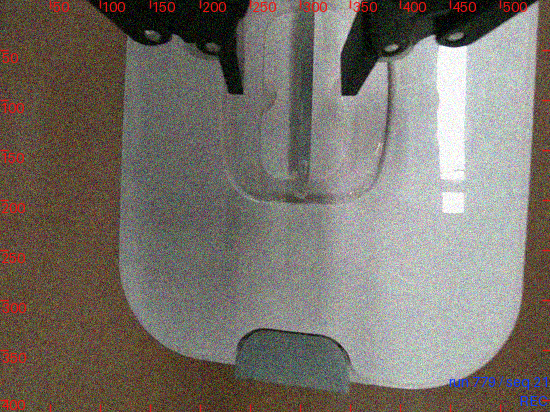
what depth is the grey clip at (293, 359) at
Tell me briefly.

19.2 cm or so.

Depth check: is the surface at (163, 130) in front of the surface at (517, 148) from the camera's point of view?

no

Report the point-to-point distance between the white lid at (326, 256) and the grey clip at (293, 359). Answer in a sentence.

My estimate is 6.3 cm.

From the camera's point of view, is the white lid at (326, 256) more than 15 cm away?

yes

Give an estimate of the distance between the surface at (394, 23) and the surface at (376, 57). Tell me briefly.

About 2.3 cm apart.

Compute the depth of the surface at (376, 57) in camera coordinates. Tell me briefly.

12.2 cm from the camera.

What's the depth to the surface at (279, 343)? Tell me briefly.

About 19.4 cm from the camera.

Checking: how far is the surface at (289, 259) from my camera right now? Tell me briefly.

About 19.6 cm from the camera.

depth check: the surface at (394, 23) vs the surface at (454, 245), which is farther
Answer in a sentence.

The surface at (454, 245) is deeper.

